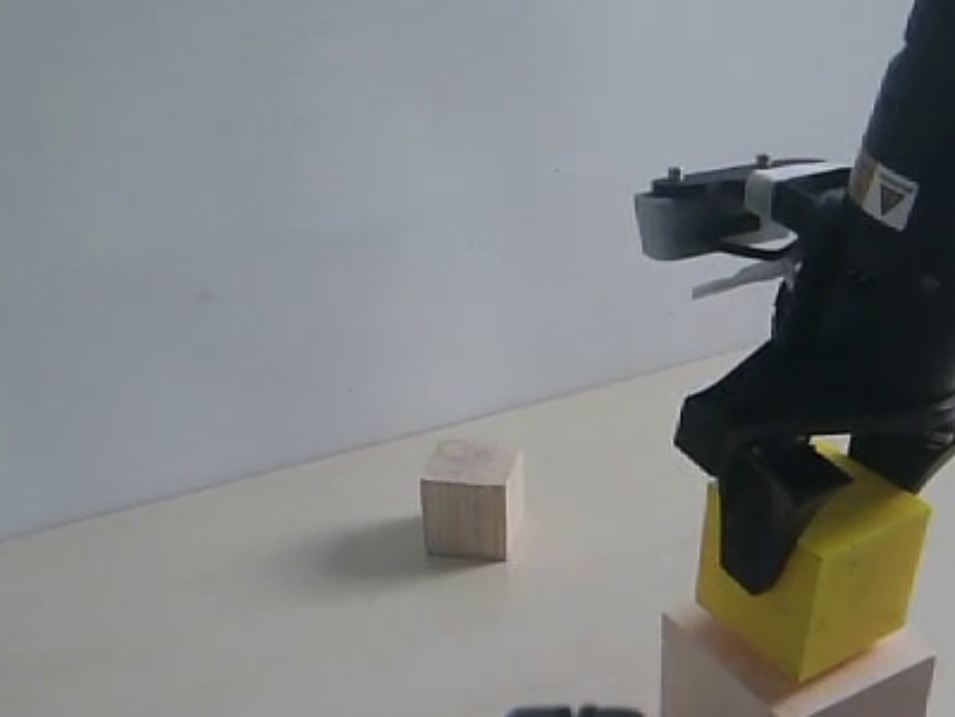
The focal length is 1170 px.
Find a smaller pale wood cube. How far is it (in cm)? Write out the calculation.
Pixel: (473, 481)
Endpoints: (466, 558), (476, 444)
Size in the image = √((476 − 466)² + (558 − 444)²) = 114 px
Real size ≈ 6.6 cm
Depth = focal length × real size / size in the image = 1170 × 6.6 / 114 = 67.7 cm
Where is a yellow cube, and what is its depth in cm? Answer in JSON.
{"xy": [841, 596], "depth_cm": 42.8}
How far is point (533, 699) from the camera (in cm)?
57.0
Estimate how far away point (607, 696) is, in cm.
56.9
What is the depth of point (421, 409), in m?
0.80
